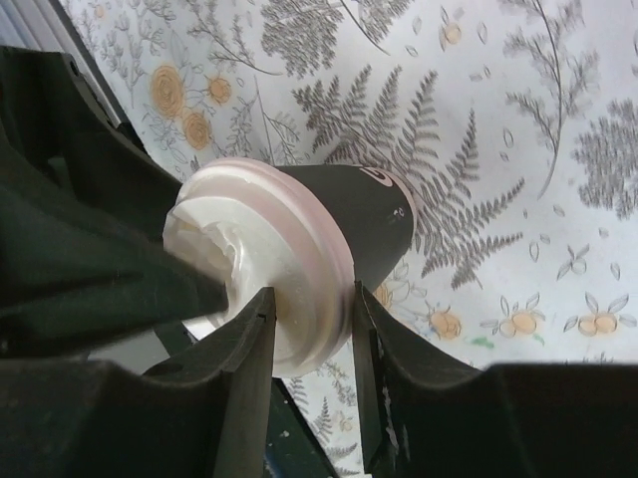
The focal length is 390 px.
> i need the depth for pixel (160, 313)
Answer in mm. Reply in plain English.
Seen from the camera, pixel (160, 313) lies at a depth of 146 millimeters.
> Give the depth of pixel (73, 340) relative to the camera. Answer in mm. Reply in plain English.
From the viewpoint of this photo, pixel (73, 340) is 138 millimeters away.
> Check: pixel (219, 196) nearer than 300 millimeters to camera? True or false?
True
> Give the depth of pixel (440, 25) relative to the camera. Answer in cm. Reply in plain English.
Pixel (440, 25) sits 19.5 centimeters from the camera.
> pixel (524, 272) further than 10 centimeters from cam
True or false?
True
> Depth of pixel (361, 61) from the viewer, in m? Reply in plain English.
The range from the camera to pixel (361, 61) is 0.220 meters.
